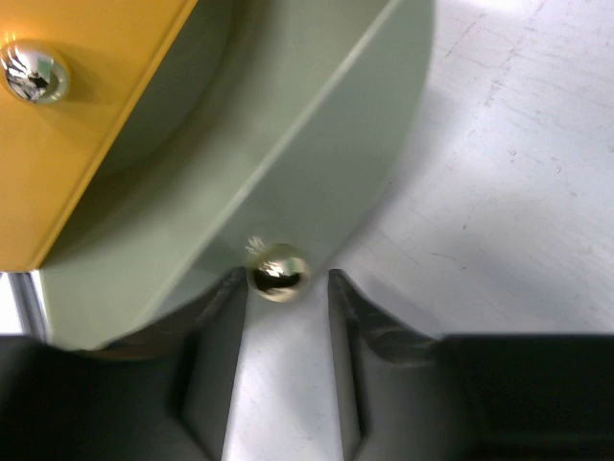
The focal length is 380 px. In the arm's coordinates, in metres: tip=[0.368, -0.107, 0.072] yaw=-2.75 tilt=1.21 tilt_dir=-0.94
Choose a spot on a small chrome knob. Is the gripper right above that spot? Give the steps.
Small chrome knob: at (36, 77)
Where the gripper would land: (286, 276)
Error right in the picture ≈ -0.057 m
Error up in the picture ≈ 0.066 m
Picture right, in the arm's axes = (cos(yaw), sin(yaw)) = (cos(-2.75), sin(-2.75)) = (-0.924, -0.382)
Picture up, in the arm's axes = (-sin(yaw), cos(yaw)) = (0.382, -0.924)
Move = error right * picture right + error up * picture up = -0.057 * (-0.924, -0.382) + 0.066 * (0.382, -0.924) = (0.078, -0.039) m
New position = tip + move = (0.368, -0.107) + (0.078, -0.039) = (0.446, -0.146) m
Length of the move = sqrt(0.078^2 + (-0.039)^2) = 0.087 m
Lined up (within 0.02 m)? 0.087 >= 0.02, so no
